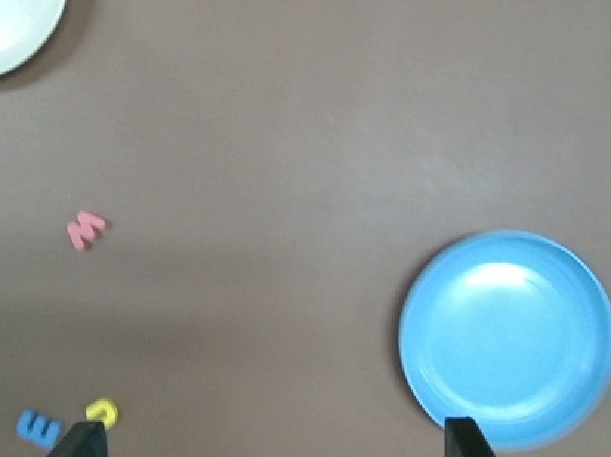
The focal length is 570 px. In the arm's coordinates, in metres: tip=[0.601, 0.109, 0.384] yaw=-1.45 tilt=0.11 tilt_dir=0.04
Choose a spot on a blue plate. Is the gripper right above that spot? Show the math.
Blue plate: pixel (508, 342)
Where the gripper would land: (297, 278)
Offset right in the picture ≈ 0.199 m
Offset up in the picture ≈ -0.062 m
Picture right, in the arm's axes = (cos(yaw), sin(yaw)) = (cos(-1.45), sin(-1.45)) = (0.121, -0.993)
Picture up, in the arm's axes = (-sin(yaw), cos(yaw)) = (0.993, 0.121)
Move = offset right × picture right + offset up × picture up = 0.199 × (0.121, -0.993) + (-0.062) × (0.993, 0.121) = (-0.037, -0.205) m
Target = tip + move = (0.601, 0.109) + (-0.037, -0.205) = (0.564, -0.096) m
Length of the move = √((-0.037)² + (-0.205)²) = 0.208 m
Lined up (within 0.02 m)? 0.208 ≥ 0.02, so no
